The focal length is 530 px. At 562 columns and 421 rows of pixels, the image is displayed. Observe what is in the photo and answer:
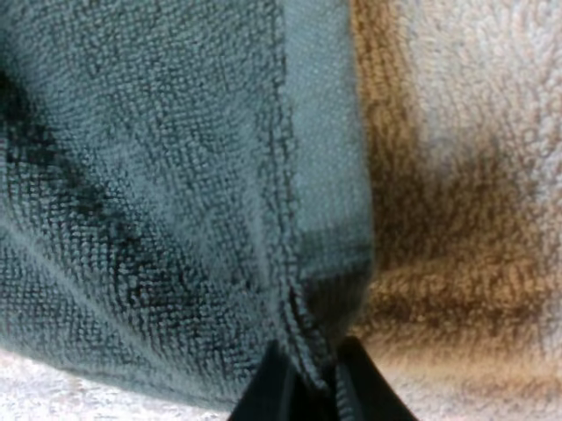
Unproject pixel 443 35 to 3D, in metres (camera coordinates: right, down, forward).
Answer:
(0.035, -0.041, 0.120)

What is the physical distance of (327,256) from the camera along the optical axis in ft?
0.394

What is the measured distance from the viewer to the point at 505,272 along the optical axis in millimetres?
132

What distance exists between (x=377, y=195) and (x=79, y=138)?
8.0 centimetres

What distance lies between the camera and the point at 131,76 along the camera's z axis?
13.4 cm

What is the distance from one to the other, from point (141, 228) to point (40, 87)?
0.147 ft

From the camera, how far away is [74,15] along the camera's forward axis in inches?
5.15

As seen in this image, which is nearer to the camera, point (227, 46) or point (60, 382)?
point (227, 46)

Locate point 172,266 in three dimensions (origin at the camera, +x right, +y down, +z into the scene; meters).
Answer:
(-0.031, 0.013, 0.143)

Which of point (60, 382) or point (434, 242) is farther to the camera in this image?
point (60, 382)

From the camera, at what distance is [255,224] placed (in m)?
0.127

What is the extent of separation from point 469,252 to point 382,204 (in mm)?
25

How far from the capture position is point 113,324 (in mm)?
147

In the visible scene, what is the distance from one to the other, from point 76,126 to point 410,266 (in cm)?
9.5

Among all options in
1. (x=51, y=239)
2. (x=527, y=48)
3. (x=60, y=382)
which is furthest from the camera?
(x=60, y=382)

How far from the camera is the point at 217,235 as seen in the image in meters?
0.136

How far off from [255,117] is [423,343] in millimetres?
75

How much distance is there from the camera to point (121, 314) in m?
0.143

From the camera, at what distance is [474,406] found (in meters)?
0.147

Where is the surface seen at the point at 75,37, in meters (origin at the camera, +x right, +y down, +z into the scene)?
(-0.052, -0.045, 0.132)

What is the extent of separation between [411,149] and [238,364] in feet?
0.233

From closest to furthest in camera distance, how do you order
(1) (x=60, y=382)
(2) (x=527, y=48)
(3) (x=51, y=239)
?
1. (2) (x=527, y=48)
2. (3) (x=51, y=239)
3. (1) (x=60, y=382)
